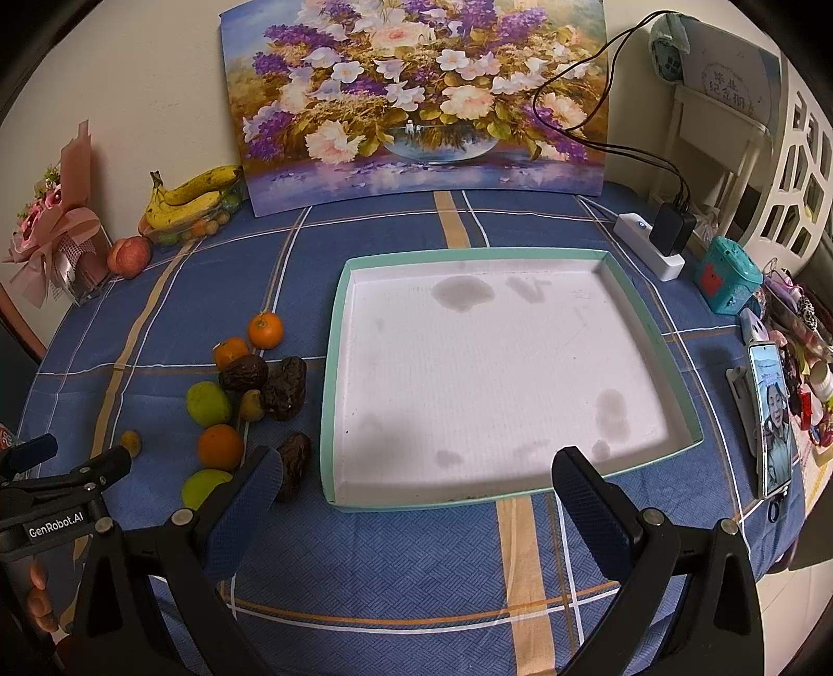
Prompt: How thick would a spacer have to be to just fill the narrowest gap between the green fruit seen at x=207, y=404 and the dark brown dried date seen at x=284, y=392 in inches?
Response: 1.1

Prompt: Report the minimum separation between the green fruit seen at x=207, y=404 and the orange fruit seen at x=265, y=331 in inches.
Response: 2.1

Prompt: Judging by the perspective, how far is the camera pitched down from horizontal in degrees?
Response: 52

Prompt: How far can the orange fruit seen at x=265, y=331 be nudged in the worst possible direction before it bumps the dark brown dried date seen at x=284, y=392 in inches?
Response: 1.2

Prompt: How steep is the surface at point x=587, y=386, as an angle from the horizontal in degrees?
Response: 0

